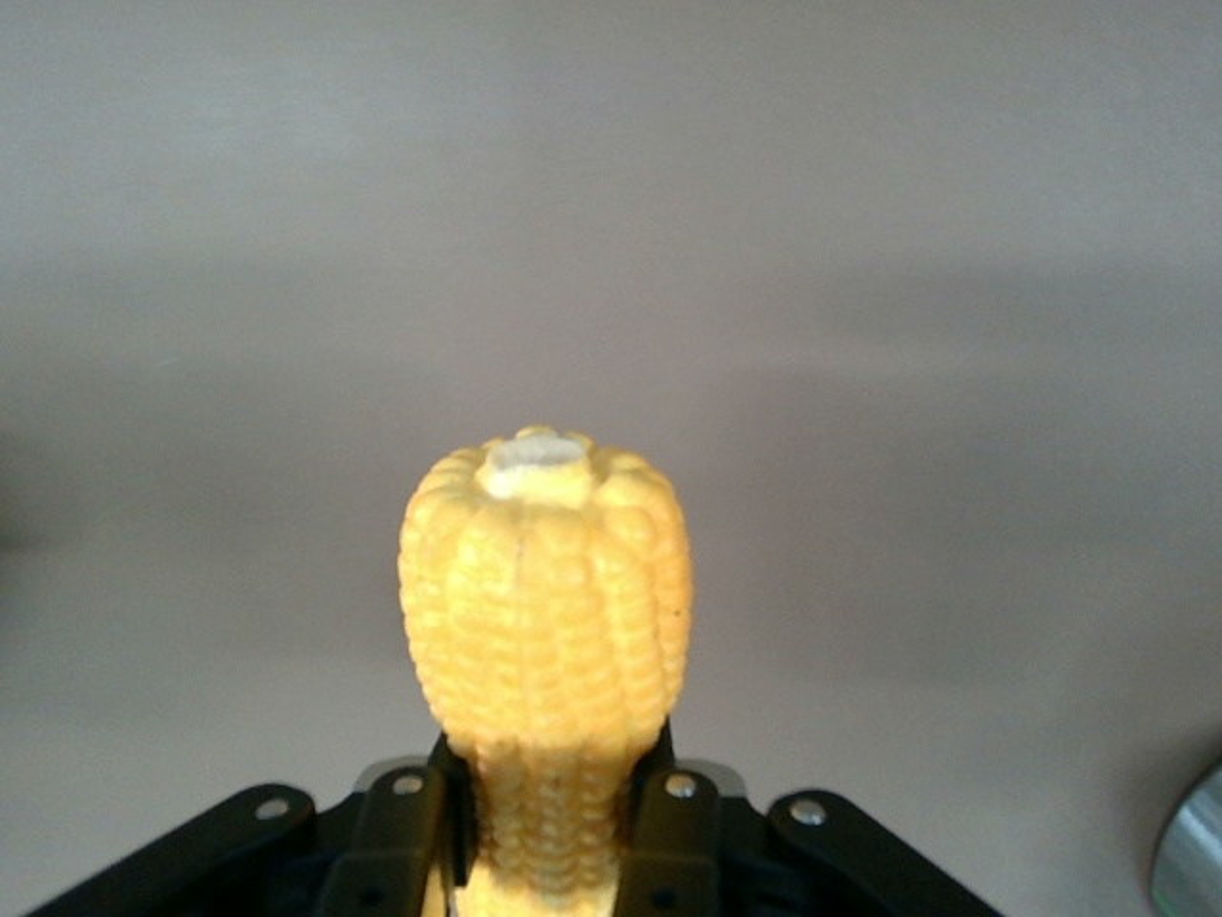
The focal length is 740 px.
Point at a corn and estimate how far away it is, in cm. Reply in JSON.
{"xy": [545, 564], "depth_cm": 10.4}
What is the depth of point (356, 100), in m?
0.318
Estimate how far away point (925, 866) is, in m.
0.097
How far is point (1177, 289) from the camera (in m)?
0.320
